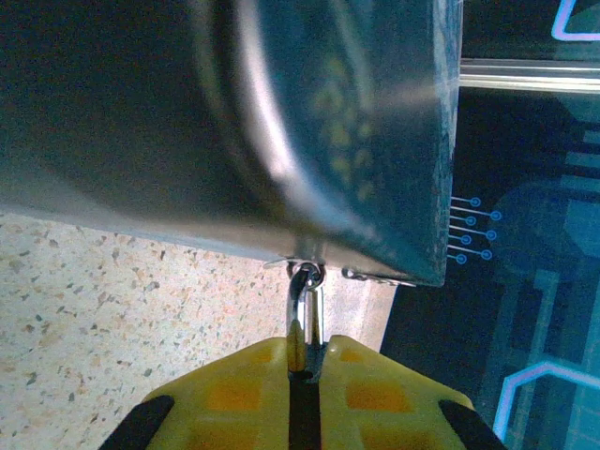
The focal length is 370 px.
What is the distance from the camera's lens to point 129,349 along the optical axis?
5.21 inches

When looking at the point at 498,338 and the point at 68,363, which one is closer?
the point at 68,363

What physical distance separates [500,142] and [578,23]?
0.207m

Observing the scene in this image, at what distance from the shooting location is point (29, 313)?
0.098 meters

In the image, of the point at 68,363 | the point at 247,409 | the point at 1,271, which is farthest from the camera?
the point at 68,363

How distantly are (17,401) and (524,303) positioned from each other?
69.9 centimetres

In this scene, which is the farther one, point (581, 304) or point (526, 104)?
point (526, 104)

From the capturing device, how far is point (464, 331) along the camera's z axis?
643mm

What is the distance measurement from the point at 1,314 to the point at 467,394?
69.5 cm

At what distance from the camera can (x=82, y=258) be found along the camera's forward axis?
0.355 feet

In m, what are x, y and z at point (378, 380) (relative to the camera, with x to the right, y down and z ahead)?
(0.015, 0.030, 0.070)

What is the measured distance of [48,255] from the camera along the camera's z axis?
0.325ft

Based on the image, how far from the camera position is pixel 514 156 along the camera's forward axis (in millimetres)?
677

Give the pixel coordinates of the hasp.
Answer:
(307, 274)

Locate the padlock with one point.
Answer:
(307, 313)

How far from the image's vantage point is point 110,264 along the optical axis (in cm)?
11.7

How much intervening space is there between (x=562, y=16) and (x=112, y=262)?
0.720 meters

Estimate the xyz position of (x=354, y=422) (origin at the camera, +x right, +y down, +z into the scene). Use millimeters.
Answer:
(9, 31, 57)

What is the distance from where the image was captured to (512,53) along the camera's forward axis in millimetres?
660
